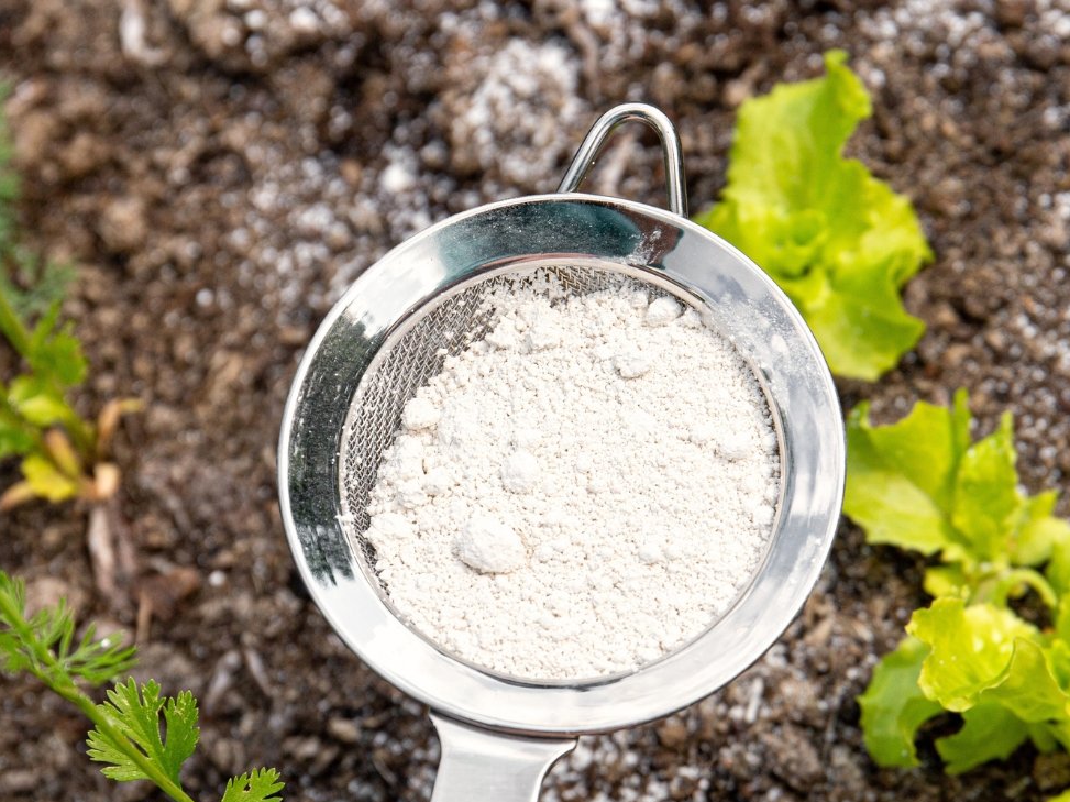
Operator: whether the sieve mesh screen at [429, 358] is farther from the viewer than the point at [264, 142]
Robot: No.
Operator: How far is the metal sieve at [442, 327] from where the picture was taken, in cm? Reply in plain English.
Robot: Looking through the camera, the metal sieve at [442, 327] is about 23.6 centimeters away.
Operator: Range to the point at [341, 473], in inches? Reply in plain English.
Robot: From where the picture was taken, the point at [341, 473] is about 9.1 inches away.
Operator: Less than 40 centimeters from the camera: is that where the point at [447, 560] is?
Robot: Yes.
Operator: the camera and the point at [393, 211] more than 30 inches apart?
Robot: No.
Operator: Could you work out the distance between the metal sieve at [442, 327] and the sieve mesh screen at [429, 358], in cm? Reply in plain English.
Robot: In the real scene, the metal sieve at [442, 327] and the sieve mesh screen at [429, 358] are separated by 0.5 centimeters, point to point.
